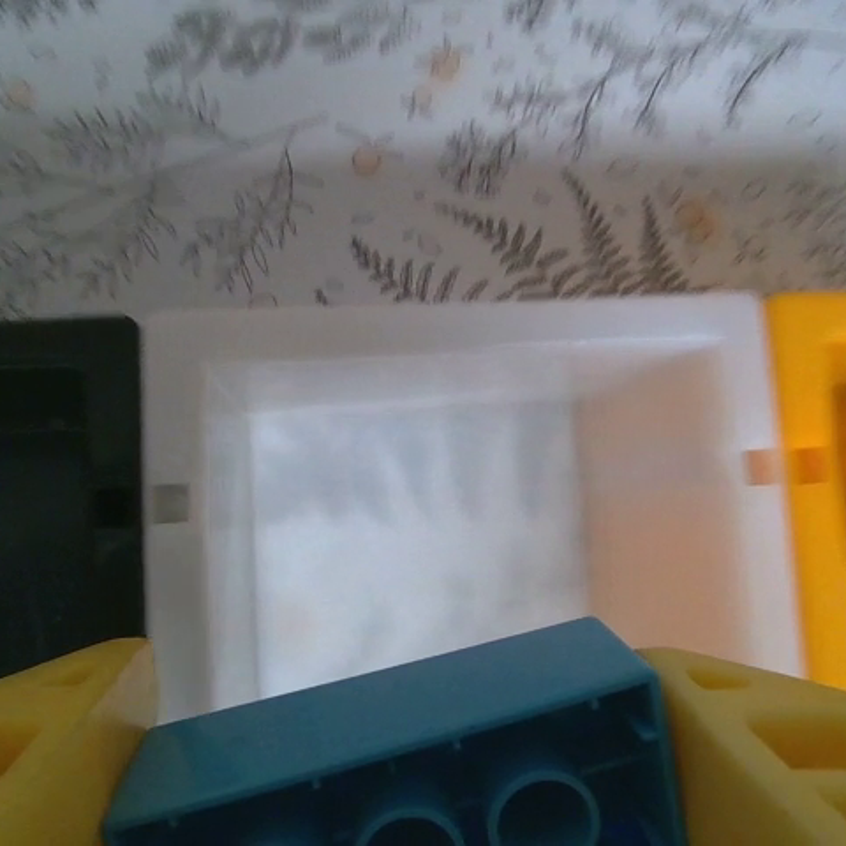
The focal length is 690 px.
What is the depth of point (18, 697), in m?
0.076
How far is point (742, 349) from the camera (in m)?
0.135
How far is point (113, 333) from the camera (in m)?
0.124
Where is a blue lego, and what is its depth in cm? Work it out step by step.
Location: (526, 739)
Edge pixels: (148, 732), (667, 732)
Size in pixels = 667 − 148 = 519 px
True size ≈ 5.8 cm
Distance = focal length × true size / size in pixels = 690 × 5.8 / 519 = 7.7 cm
